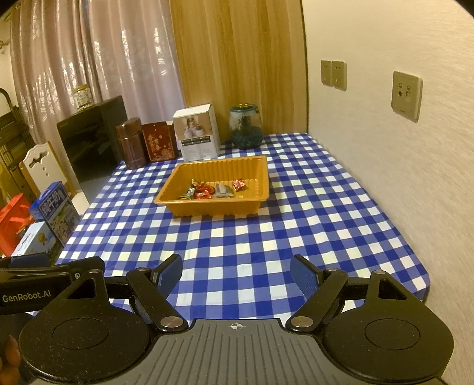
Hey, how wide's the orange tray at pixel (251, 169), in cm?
27.5 cm, roughly.
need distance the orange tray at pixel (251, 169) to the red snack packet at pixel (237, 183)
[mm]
About 61 mm, straight-line.
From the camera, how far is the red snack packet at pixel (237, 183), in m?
Maybe 0.630 m.
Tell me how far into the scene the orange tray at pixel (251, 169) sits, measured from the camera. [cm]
64.4 cm.
